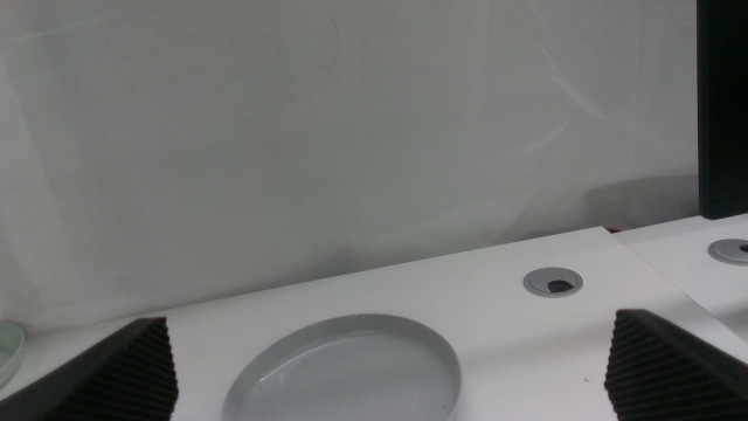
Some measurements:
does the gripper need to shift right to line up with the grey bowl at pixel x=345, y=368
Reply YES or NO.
NO.

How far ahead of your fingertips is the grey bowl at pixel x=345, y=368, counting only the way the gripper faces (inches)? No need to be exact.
11 in.

